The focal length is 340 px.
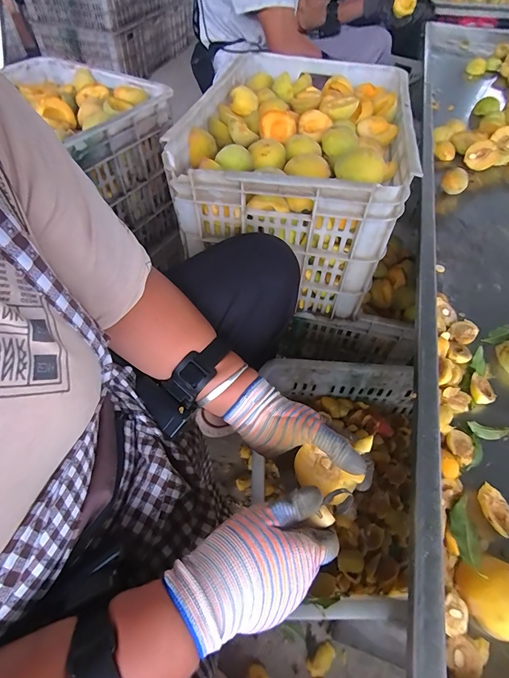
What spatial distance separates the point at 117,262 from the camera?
0.304 m

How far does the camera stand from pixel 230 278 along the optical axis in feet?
1.466

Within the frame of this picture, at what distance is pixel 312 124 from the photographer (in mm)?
586

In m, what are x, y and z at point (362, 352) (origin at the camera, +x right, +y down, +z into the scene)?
(0.242, 0.029, 0.767)

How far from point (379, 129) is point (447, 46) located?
123.7cm

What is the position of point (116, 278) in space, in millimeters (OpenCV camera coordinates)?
(-123, -54, 307)

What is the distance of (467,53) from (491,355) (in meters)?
1.545

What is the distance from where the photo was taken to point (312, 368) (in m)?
0.604

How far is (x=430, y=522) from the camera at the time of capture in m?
0.289

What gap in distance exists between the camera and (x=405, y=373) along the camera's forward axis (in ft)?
1.969

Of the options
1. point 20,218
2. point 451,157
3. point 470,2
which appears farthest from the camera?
point 470,2

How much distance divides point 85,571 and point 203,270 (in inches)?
12.89

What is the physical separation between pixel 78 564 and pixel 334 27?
4.872 feet

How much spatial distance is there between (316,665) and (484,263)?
730 mm

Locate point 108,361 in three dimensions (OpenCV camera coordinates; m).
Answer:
(-0.110, 0.017, 0.258)

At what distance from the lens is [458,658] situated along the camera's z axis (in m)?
0.262

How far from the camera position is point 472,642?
266mm

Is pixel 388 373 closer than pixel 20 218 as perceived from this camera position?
No

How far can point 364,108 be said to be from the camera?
0.623 metres

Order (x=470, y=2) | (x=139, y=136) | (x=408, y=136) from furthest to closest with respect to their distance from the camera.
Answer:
(x=470, y=2)
(x=139, y=136)
(x=408, y=136)

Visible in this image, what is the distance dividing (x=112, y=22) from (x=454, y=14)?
171.9 cm

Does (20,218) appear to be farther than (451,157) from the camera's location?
No

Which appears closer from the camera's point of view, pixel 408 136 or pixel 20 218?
pixel 20 218
